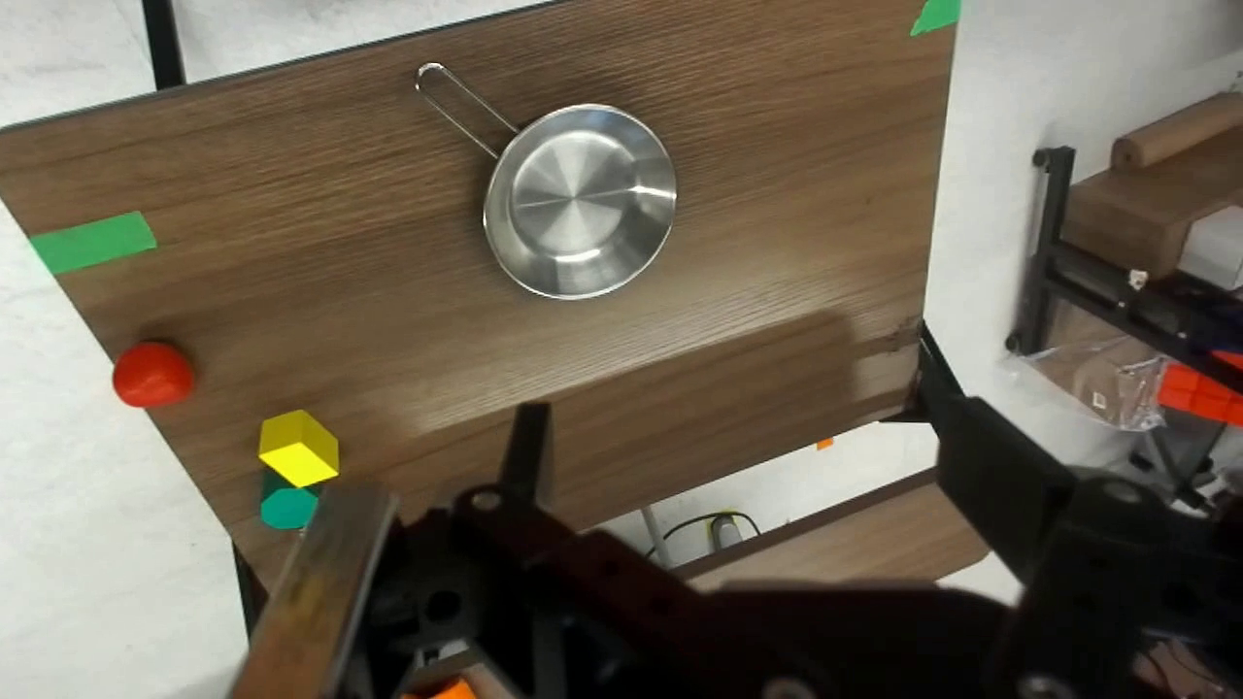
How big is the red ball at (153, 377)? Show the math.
Actual size ≈ 4.1 cm
Endpoints: (153, 341), (153, 408)
Apparent size = 408 - 341 = 67 px
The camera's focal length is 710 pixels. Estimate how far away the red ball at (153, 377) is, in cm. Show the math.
Depth = focal length * actual size / apparent size = 710 * 4.1 / 67 = 43.4 cm
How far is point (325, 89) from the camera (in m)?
0.414
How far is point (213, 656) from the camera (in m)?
1.471
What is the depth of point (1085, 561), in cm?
9.2
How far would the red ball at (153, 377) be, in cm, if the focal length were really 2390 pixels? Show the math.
Depth = focal length * actual size / apparent size = 2390 * 4.1 / 67 = 146.3 cm
